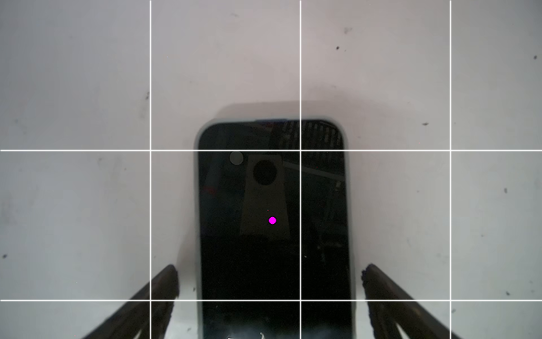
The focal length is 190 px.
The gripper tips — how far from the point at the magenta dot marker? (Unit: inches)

1.1

